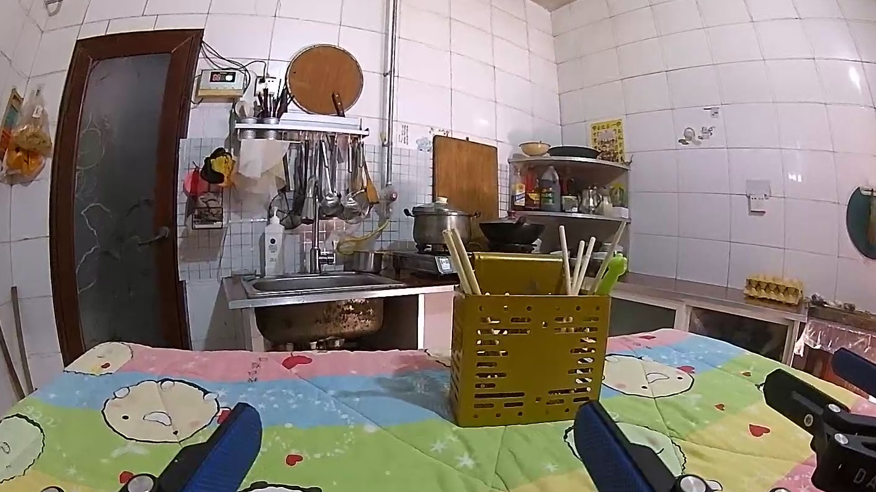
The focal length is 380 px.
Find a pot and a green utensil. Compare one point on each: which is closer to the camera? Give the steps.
Pot: pixel (434, 217), depth ≈ 150.6 cm
Green utensil: pixel (619, 265), depth ≈ 33.1 cm
Compare the depths: 33.1 < 150.6
Closer: green utensil
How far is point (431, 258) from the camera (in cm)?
141.3
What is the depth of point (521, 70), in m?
2.107
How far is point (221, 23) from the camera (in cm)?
121.4
